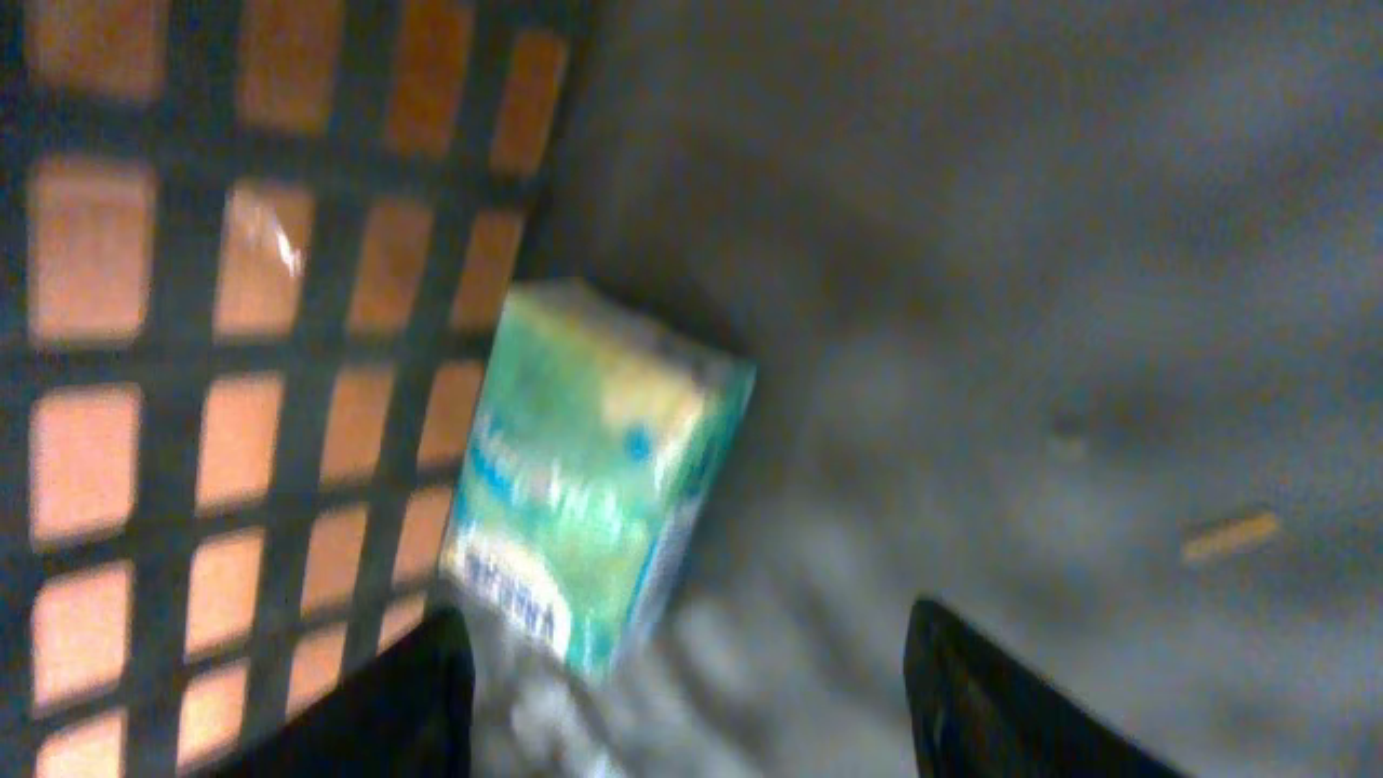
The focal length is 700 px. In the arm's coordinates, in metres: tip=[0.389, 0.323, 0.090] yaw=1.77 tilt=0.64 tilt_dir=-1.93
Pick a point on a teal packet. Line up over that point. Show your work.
Teal packet: at (612, 403)
Spot straight below the gripper: (847, 519)
Error right in the image: about -0.031 m
Error up in the image: about 0.027 m
Image right, in the arm's axes = (cos(yaw), sin(yaw)) = (cos(1.77), sin(1.77)) = (-0.198, 0.980)
Image up, in the arm's axes = (-sin(yaw), cos(yaw)) = (-0.980, -0.198)
Move = error right * image right + error up * image up = -0.031 * (-0.198, 0.980) + 0.027 * (-0.980, -0.198) = (-0.020, -0.036) m
New position = tip + move = (0.389, 0.323) + (-0.020, -0.036) = (0.369, 0.287) m
Length of the move = sqrt((-0.020)^2 + (-0.036)^2) = 0.041 m
Lined up before the move (within 0.02 m)? 0.041 >= 0.02, so no
